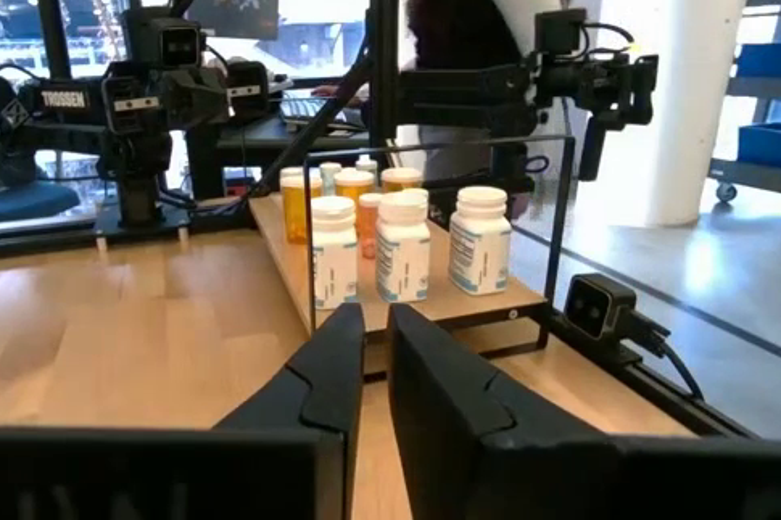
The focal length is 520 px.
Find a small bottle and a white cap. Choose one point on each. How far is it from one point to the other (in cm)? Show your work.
Small bottle: pixel (335, 250), depth ≈ 40.7 cm
White cap: pixel (404, 206), depth ≈ 40.9 cm
Difference across the image ≈ 6.4 cm
Depth difference = 40.9 − 40.7 = 0.2 cm
Straight-line distance = √(difference across the image² + depth difference²) = √(6.4² + 0.2²) = 6.4 cm
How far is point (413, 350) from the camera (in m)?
0.08
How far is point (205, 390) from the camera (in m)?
0.40
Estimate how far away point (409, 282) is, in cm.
42.8
